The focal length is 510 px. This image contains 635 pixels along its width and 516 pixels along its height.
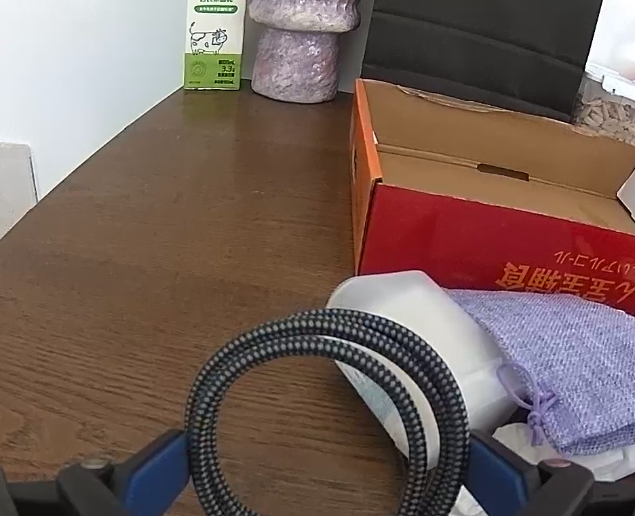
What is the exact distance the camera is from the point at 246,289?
0.30 m

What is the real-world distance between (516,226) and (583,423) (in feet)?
0.46

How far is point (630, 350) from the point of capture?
7.86 inches

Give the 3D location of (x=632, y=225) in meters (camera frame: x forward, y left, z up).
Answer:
(0.463, -0.333, 0.043)

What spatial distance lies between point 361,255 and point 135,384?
0.15 meters

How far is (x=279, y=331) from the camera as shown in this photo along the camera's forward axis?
139 mm

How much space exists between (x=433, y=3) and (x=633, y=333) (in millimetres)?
446

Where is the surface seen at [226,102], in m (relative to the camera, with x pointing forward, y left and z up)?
(0.590, 0.109, 0.190)

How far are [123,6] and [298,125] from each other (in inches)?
15.02

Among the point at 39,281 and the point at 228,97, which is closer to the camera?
the point at 39,281

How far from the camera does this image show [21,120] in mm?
791

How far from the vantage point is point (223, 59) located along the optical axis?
1.982ft

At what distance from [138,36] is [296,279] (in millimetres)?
579

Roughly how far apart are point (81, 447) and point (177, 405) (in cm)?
5.1

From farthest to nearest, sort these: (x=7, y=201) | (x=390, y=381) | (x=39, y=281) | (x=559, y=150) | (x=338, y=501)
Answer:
(x=7, y=201) > (x=559, y=150) > (x=39, y=281) > (x=338, y=501) > (x=390, y=381)

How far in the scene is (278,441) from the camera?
215 millimetres

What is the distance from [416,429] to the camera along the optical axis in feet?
0.43

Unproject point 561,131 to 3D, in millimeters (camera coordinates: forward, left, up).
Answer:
(473, -251, 138)

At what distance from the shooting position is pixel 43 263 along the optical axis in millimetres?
301

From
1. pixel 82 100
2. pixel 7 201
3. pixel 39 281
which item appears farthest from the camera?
pixel 7 201

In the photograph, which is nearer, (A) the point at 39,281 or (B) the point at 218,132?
(A) the point at 39,281

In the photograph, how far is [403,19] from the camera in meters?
0.53
